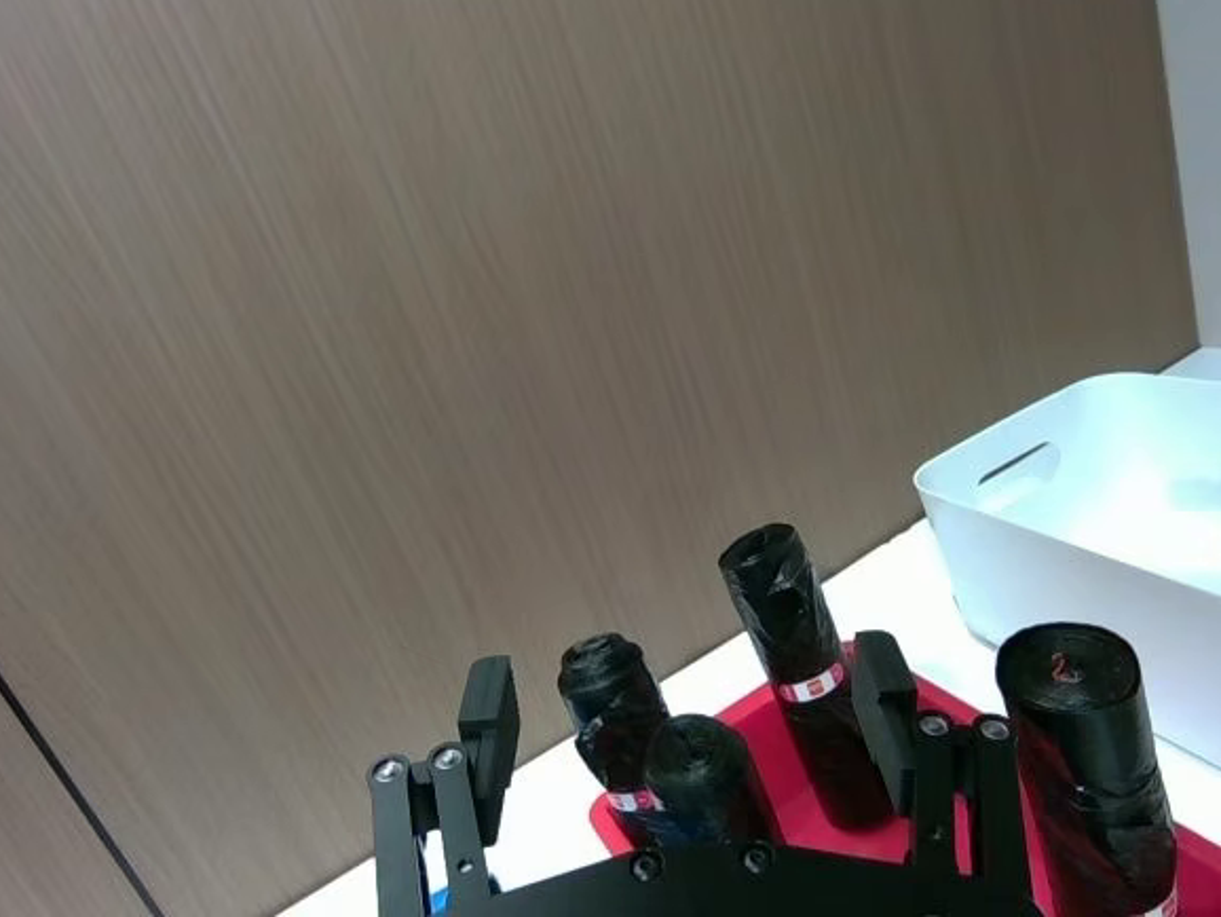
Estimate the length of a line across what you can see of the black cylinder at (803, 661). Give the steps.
Physical size ≈ 16.2 cm
Endpoints: (751, 531), (869, 825)
Size in pixels = √((869 - 751)² + (825 - 531)²) = 317 px
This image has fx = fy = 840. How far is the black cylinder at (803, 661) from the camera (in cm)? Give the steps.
Distance = focal length × physical size / size in pixels = 840 × 16.2 / 317 = 42.9 cm
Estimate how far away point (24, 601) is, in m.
0.436
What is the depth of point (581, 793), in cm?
53.7
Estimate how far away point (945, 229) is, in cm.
68.0
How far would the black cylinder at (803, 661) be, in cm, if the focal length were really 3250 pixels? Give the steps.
Distance = focal length × physical size / size in pixels = 3250 × 16.2 / 317 = 166.1 cm
